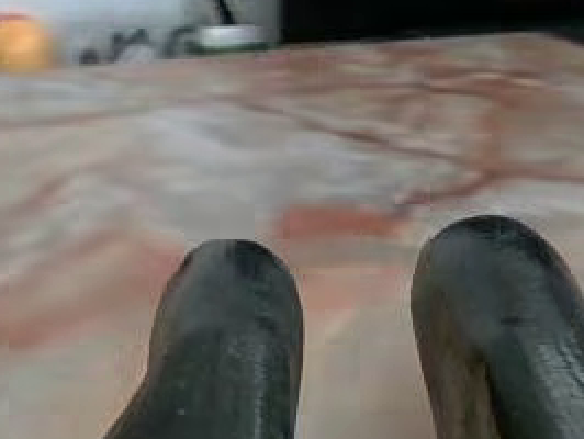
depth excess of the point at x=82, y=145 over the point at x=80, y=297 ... 173mm
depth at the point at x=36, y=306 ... 348mm
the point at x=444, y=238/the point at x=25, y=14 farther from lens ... The point at x=25, y=14
